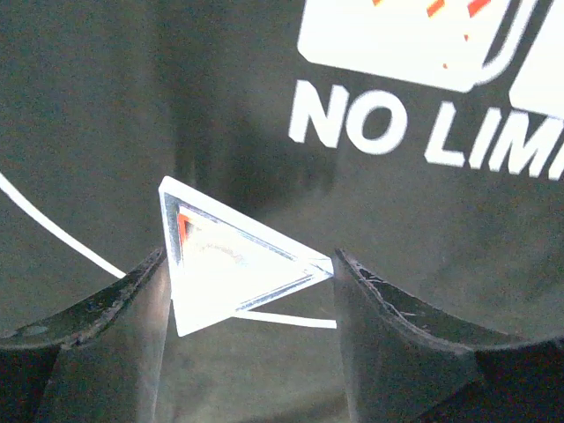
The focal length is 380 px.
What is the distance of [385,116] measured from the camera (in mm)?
146

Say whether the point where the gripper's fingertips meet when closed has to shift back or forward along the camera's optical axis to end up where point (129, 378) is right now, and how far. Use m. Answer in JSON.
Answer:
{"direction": "back", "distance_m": 0.059}

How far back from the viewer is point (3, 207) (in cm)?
16.2

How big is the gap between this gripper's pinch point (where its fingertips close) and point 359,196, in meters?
0.051

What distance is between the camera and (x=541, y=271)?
0.599 feet

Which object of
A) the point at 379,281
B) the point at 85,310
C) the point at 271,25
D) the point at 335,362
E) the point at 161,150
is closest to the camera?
the point at 85,310

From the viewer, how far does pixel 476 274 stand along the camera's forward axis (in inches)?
7.20

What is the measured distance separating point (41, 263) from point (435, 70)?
0.627ft

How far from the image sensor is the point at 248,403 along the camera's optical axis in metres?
0.227

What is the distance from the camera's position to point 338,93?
0.141 meters

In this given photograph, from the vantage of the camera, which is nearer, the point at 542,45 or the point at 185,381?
the point at 542,45

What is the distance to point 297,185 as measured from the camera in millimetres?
159

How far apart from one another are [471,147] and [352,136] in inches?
1.84

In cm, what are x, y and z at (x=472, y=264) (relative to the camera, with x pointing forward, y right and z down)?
(18.0, 8.8, 2.5)

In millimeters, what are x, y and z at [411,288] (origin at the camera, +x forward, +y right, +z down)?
(186, 62, 37)

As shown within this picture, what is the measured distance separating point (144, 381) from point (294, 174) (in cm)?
9.3

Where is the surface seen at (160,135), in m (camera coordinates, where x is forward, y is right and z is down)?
(0.148, -0.048, -0.030)

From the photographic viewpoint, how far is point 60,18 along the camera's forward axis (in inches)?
4.98

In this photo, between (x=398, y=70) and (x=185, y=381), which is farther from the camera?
(x=185, y=381)

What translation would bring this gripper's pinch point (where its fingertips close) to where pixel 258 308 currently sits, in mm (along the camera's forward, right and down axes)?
(42, -1, 31)

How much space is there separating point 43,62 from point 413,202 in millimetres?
155

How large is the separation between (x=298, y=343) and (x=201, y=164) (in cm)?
11.1

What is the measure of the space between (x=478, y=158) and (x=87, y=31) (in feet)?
0.507

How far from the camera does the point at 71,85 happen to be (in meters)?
0.138

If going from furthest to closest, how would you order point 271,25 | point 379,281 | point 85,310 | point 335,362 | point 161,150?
point 335,362, point 161,150, point 271,25, point 379,281, point 85,310

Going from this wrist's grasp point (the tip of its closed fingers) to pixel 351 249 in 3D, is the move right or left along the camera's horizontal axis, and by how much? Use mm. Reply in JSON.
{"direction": "right", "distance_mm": 42}

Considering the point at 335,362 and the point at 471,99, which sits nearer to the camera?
the point at 471,99
